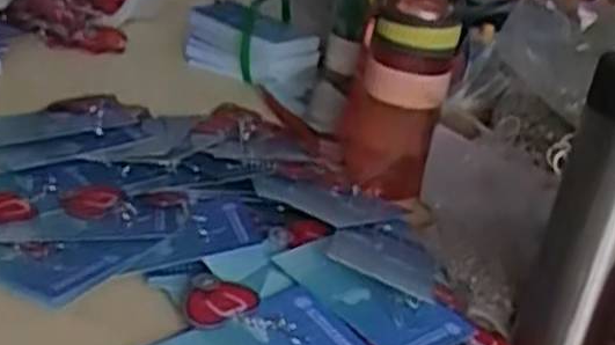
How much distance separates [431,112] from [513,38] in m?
0.11

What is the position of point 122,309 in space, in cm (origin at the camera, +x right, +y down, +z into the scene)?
(-12.6, 9.3, 61.8)

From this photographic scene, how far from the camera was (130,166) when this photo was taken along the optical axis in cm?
76.3

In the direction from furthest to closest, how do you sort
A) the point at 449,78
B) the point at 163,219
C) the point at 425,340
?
the point at 449,78, the point at 163,219, the point at 425,340

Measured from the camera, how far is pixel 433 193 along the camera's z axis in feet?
2.51

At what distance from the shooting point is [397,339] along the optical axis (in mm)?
603

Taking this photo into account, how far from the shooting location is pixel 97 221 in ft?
2.18

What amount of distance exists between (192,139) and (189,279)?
0.21 m

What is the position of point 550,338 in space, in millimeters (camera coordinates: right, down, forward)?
(165, 113, 627)

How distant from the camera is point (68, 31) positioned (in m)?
1.00

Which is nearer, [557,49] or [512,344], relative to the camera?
[512,344]

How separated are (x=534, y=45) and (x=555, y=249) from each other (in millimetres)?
245

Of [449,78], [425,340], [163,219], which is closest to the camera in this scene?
[425,340]

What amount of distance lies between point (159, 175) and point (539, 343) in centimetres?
33.2

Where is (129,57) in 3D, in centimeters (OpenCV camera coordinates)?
(-20.3, -13.1, 103.6)

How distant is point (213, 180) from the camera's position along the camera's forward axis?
0.76 metres

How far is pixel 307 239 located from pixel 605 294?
8.22 inches

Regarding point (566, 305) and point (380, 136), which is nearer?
point (566, 305)

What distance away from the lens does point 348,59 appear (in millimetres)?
1048

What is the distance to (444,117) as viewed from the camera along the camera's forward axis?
83.2 centimetres

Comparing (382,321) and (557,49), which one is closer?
(382,321)

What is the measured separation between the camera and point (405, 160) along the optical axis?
0.81 m

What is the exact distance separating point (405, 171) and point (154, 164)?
222 millimetres
